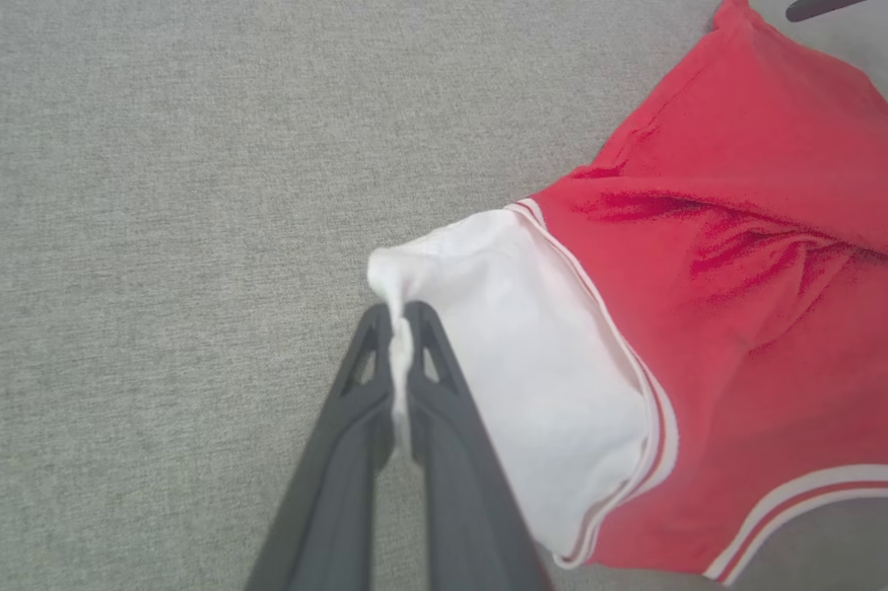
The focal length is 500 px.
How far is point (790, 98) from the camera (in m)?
0.294
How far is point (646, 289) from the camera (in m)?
0.227
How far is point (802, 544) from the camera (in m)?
0.208
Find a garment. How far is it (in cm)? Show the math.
Pixel: (757, 316)
Edges: (618, 129), (883, 496)
Apparent span = sqrt((883 - 618)^2 + (496 - 129)^2) = 453 px
Physical span: about 21.2 cm
Distance = focal length * physical span / apparent span = 500 * 21.2 / 453 = 23.4 cm
